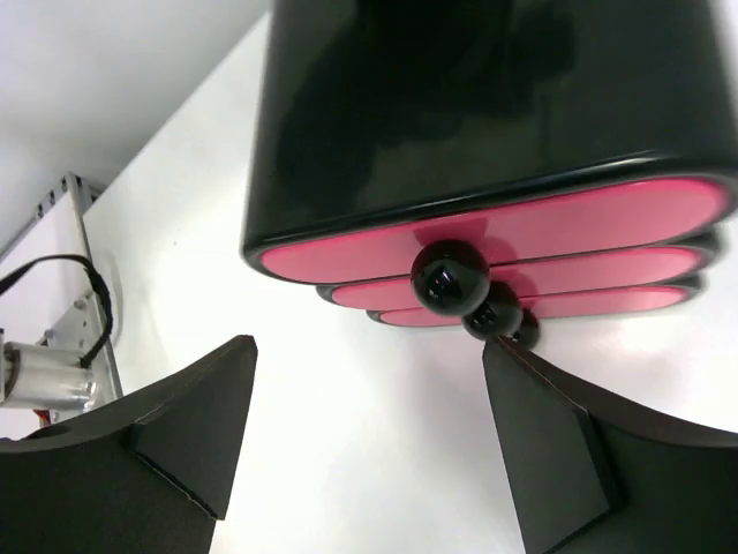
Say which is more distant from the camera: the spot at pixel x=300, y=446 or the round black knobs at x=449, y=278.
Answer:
spot at pixel x=300, y=446
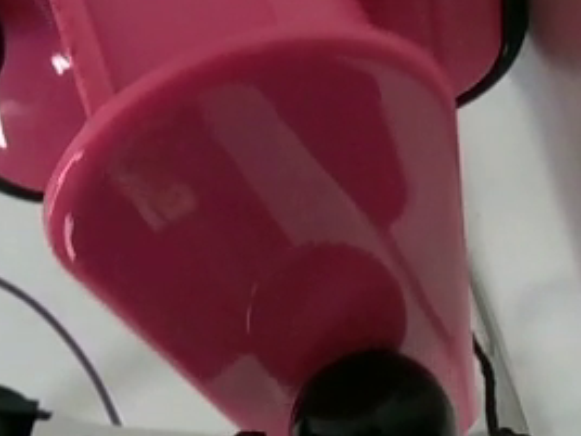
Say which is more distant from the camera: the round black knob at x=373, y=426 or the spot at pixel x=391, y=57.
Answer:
round black knob at x=373, y=426
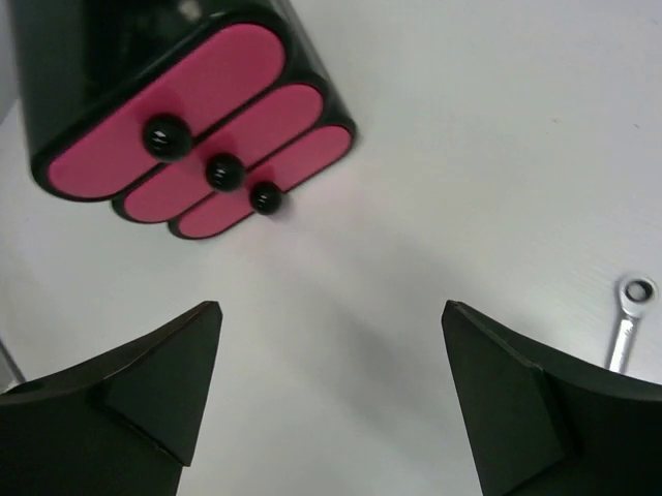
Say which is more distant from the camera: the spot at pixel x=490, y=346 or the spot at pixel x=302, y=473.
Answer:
spot at pixel x=302, y=473
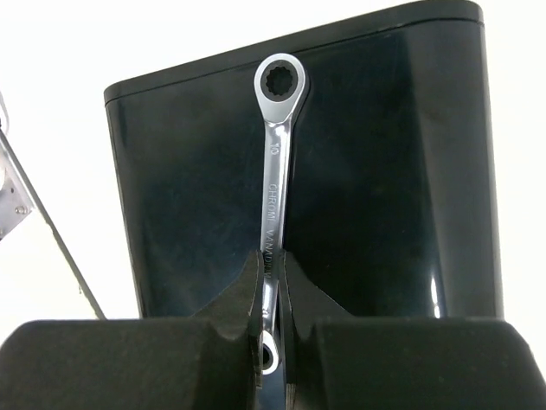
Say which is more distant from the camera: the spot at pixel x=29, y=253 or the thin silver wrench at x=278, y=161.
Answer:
spot at pixel x=29, y=253
